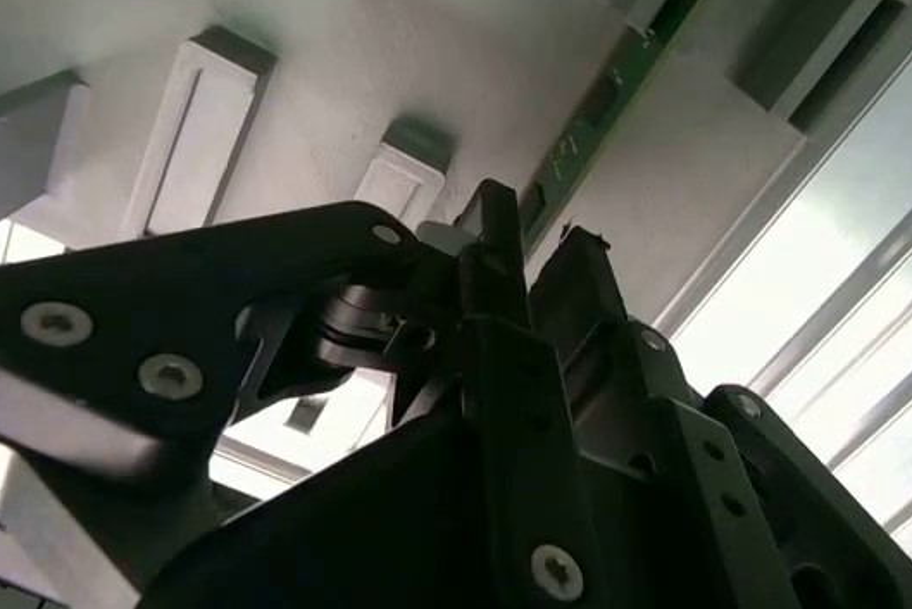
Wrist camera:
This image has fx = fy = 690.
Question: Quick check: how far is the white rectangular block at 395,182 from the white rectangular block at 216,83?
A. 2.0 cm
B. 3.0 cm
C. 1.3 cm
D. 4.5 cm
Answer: D

